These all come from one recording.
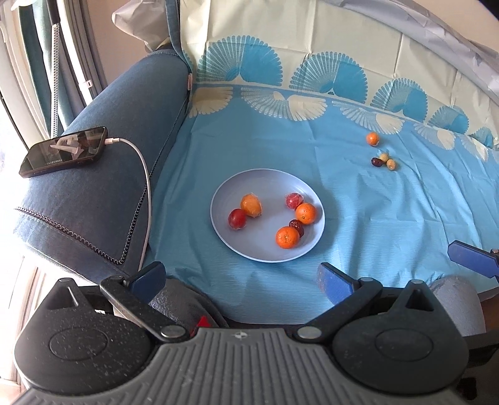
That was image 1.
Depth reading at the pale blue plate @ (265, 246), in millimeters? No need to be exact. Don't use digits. three hundred seventy-two millimetres
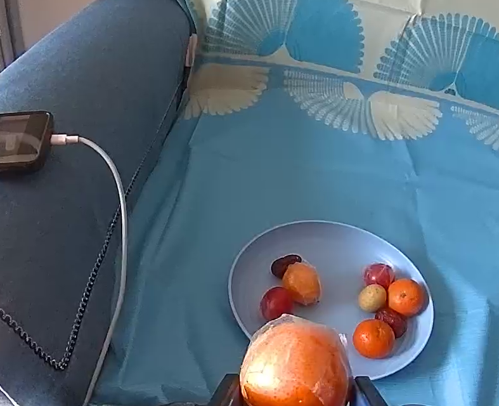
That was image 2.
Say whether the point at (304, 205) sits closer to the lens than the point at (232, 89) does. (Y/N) Y
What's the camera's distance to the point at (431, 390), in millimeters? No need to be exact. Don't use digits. three hundred seventy-six millimetres
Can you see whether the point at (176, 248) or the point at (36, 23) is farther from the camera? the point at (36, 23)
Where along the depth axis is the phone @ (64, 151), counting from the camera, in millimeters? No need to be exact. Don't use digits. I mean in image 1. two hundred sixty-six millimetres
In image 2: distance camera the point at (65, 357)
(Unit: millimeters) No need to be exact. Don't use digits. three hundred twenty-two millimetres
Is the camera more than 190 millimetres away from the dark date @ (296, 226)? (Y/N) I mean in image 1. Y
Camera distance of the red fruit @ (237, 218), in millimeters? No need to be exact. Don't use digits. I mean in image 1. three hundred seventy-eight millimetres
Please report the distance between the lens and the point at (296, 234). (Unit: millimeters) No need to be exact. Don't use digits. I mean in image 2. four hundred ninety-eight millimetres
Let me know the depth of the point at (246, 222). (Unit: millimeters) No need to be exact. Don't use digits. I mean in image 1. three hundred ninety-eight millimetres
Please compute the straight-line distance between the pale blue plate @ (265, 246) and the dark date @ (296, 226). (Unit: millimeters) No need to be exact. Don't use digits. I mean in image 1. sixty-two millimetres
